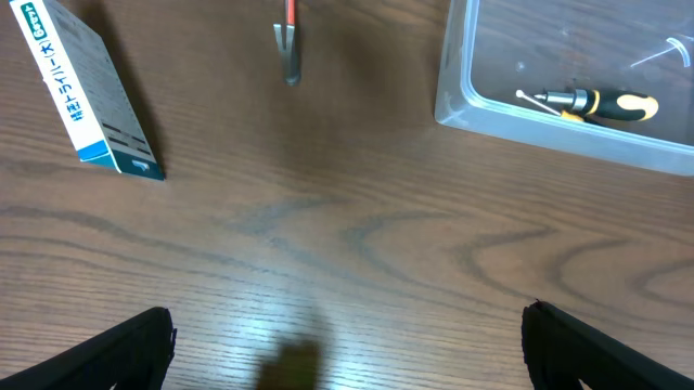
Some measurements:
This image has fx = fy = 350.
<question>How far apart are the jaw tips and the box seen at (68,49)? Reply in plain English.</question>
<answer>29.5 cm away.</answer>
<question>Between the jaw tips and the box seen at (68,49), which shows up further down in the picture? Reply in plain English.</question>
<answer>The jaw tips are further down in the picture.</answer>
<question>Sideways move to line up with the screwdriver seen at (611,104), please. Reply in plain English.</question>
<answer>Maybe 26.4 cm right.</answer>
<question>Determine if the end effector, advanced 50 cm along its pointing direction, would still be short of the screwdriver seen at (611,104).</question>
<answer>No.</answer>
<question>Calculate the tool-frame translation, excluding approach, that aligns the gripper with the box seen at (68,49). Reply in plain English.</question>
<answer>Move 20.5 cm left and 5.6 cm up.</answer>
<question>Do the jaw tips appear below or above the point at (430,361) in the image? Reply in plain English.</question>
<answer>In the image, the jaw tips are above the point at (430,361).</answer>
